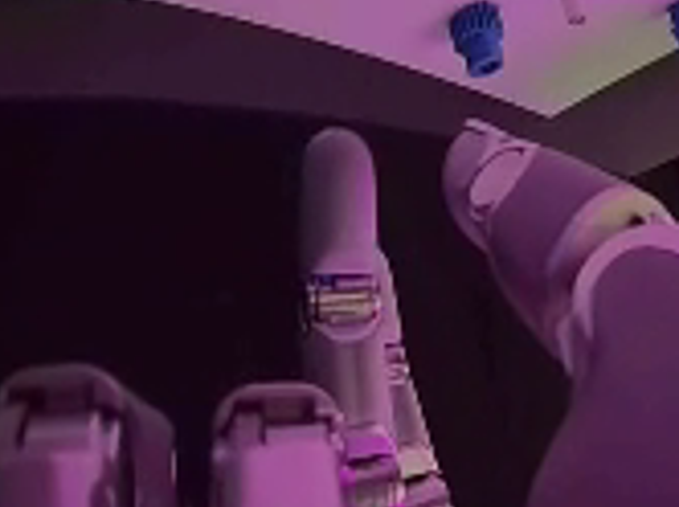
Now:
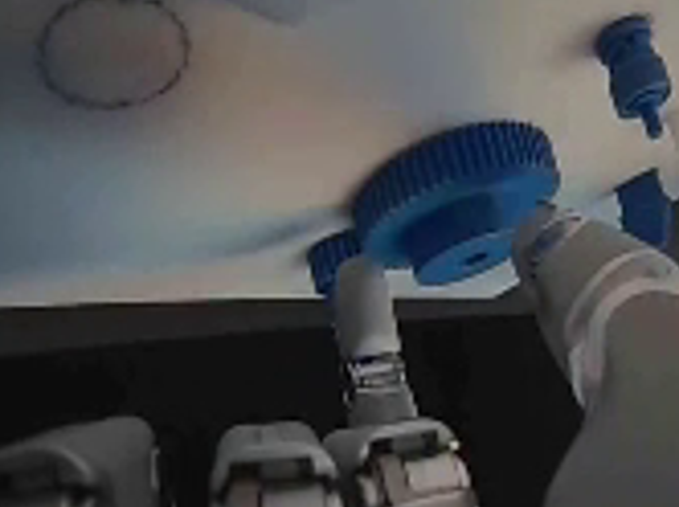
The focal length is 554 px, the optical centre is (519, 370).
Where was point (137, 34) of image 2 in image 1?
out of view
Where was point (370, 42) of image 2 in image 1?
out of view
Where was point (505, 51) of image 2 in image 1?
out of view
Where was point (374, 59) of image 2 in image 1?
out of view
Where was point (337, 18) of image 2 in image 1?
out of view
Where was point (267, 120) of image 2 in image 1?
out of view
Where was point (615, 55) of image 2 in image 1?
out of view
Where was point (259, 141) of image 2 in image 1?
out of view
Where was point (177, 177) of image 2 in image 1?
out of view
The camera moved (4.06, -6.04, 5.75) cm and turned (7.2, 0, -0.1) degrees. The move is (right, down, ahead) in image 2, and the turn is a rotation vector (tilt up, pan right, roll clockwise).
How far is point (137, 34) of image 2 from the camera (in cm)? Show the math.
In image 1: out of view, so can't triangulate
Depth by eye ≈ 6.8 cm
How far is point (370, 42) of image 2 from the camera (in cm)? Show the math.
In image 1: out of view, so can't triangulate
Depth by eye ≈ 9.6 cm
